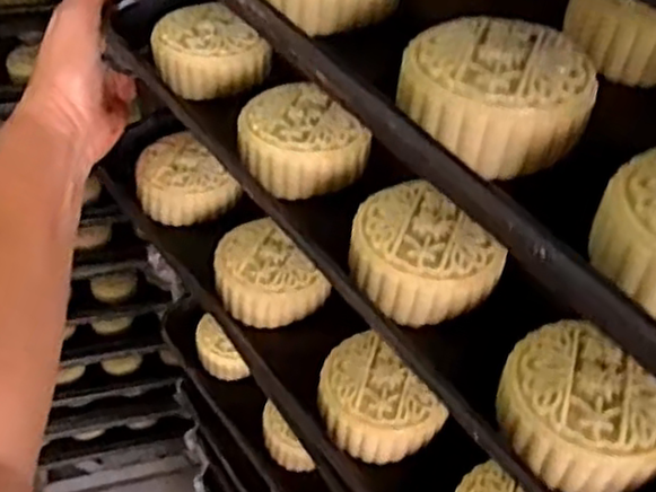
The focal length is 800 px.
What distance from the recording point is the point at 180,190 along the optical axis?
49.9cm

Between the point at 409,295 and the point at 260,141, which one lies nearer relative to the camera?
the point at 409,295

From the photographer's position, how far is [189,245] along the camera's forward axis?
51.9cm

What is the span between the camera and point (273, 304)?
446mm

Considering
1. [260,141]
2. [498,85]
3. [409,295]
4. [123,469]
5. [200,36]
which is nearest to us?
[498,85]

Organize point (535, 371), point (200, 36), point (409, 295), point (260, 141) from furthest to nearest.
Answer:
1. point (200, 36)
2. point (260, 141)
3. point (409, 295)
4. point (535, 371)

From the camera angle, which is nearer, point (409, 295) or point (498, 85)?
point (498, 85)

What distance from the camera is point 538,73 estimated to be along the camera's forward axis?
10.52 inches

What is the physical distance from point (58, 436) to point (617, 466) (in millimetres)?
1262

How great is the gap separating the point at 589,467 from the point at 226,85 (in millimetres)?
282

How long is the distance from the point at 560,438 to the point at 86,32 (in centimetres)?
34.4

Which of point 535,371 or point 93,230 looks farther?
point 93,230

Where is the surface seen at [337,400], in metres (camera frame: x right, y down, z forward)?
(0.004, 0.076, 0.395)

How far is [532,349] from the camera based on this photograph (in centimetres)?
30.9

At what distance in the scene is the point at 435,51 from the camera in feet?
0.905

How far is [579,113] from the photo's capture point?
0.868ft

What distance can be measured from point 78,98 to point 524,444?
1.026 feet

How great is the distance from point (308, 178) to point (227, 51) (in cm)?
10.6

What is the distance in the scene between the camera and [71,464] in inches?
56.84

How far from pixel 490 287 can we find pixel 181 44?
22.5 centimetres

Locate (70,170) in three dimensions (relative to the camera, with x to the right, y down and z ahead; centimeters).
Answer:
(-14.4, -4.2, 45.3)

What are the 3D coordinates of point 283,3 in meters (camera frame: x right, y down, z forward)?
(-0.018, -0.098, 0.324)

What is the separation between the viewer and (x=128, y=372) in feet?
4.400
